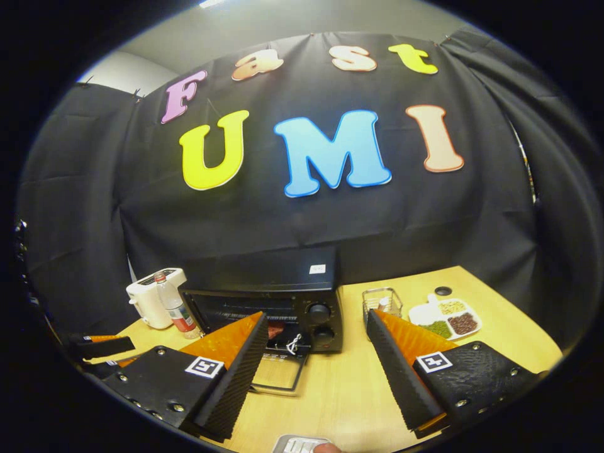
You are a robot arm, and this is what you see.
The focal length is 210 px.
Okay, the spot at column 323, row 321 versus the spot at column 231, row 345: which one's closer to the camera? Reply in plain English.
=> Of the spot at column 323, row 321 and the spot at column 231, row 345, the one in front from the camera's view is the spot at column 231, row 345.
Report the depth value at the oven. Answer in inches. Reply in plain English.
=> The oven sits 16.4 in from the camera.
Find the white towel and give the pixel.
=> I don't see a white towel.
Where along the depth axis is the spot at column 413, row 361, counting from the camera in inches? Reply in plain English.
=> In camera coordinates, the spot at column 413, row 361 has a depth of 2.5 in.
